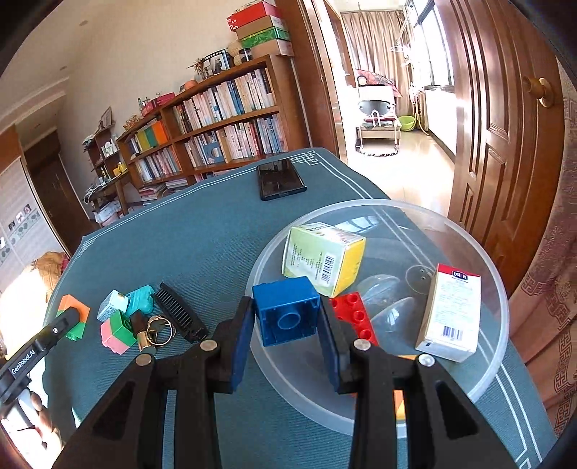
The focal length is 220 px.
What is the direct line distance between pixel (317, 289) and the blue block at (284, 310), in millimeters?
about 66 mm
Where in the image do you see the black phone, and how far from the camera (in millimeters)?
(279, 178), 393 mm
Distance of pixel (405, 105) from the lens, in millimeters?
about 3158 mm
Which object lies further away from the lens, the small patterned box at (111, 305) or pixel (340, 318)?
the small patterned box at (111, 305)
